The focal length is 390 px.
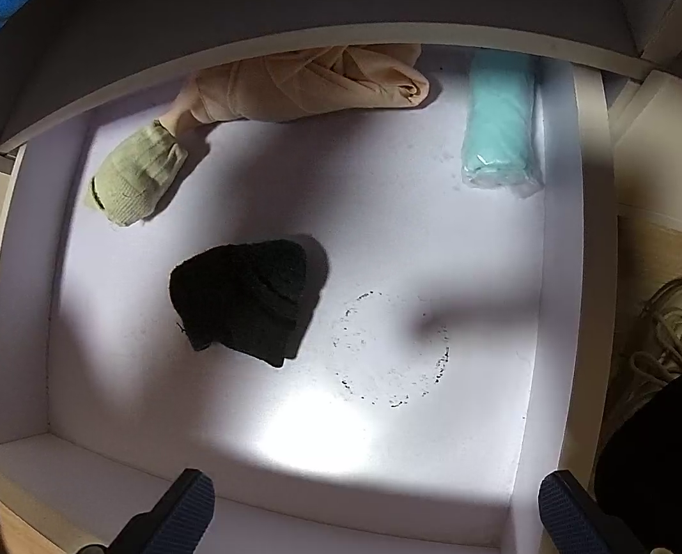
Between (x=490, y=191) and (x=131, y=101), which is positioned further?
(x=131, y=101)

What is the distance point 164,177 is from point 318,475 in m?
0.241

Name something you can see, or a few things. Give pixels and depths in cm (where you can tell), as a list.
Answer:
- pale green sock (136,172): 26.1 cm
- beige folded cloth (309,83): 23.0 cm
- rolled teal cloth (500,121): 21.0 cm
- shoe (666,332)

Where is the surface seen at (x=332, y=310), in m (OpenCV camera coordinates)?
(-0.005, 0.021, 0.244)

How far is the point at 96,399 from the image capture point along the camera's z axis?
0.917ft

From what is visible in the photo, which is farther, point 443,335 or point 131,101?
point 131,101

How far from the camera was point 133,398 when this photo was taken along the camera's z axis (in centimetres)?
26.8

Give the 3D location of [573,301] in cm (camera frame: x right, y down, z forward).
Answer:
(10.6, 0.7, 15.7)

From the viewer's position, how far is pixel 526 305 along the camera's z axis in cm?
21.8

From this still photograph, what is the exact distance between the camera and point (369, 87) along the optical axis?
0.232 m

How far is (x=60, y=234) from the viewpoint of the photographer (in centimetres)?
32.1

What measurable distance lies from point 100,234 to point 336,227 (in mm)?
212

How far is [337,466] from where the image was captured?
22.8cm

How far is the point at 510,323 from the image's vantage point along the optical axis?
8.61 inches

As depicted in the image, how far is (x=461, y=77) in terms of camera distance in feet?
0.819

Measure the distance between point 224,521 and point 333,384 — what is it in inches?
4.80

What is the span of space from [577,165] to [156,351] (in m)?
0.290
